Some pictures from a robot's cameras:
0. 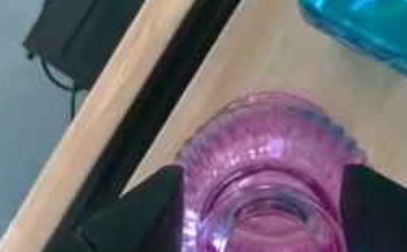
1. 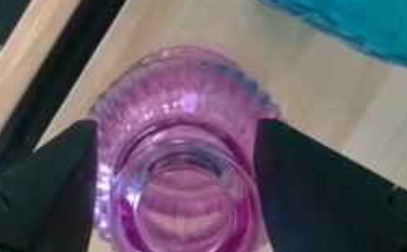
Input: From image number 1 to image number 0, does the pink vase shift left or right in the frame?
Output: right
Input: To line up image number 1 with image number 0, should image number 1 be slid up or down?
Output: down
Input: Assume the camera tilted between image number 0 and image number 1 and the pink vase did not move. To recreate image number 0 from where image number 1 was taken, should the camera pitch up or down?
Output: up
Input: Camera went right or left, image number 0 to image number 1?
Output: right
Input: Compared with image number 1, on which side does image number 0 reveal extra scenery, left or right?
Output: left
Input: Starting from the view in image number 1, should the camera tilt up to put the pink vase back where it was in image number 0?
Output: yes
